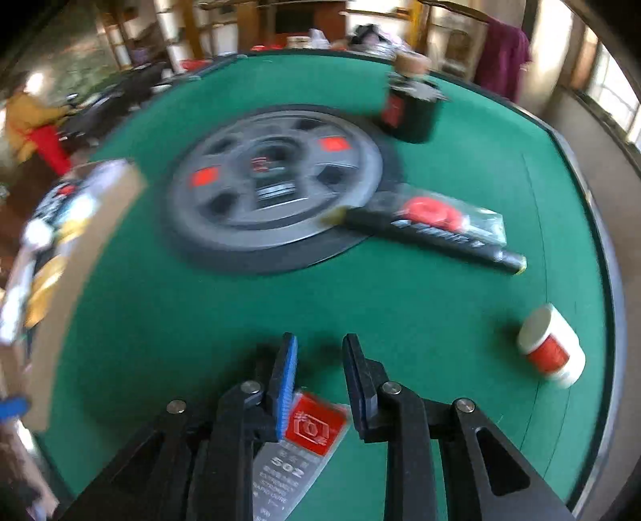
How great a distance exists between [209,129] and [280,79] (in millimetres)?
168

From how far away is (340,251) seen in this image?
0.511 feet

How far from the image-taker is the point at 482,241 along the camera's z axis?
140mm

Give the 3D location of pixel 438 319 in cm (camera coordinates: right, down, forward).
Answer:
(7.3, 2.6, 13.3)

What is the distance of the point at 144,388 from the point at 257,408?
0.113 meters

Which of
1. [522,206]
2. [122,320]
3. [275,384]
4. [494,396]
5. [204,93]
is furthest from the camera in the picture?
[204,93]

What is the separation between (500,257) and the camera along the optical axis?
13.5 centimetres

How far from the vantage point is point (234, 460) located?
0.043 m

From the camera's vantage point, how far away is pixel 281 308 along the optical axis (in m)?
0.142

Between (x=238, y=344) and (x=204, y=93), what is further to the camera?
(x=204, y=93)

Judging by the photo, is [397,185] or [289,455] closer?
[289,455]

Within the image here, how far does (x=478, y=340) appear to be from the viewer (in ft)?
0.410

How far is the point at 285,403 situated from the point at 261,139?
0.764 feet

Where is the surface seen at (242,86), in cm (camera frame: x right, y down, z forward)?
(-12.3, -31.4, 30.3)

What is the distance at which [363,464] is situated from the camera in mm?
101

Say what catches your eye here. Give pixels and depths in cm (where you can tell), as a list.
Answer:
- black marker (435, 237): 14.5 cm
- grey disc (277, 180): 18.6 cm
- white-and-red bottle (551, 347)

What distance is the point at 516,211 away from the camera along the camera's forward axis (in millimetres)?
168

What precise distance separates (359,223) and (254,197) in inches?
3.26
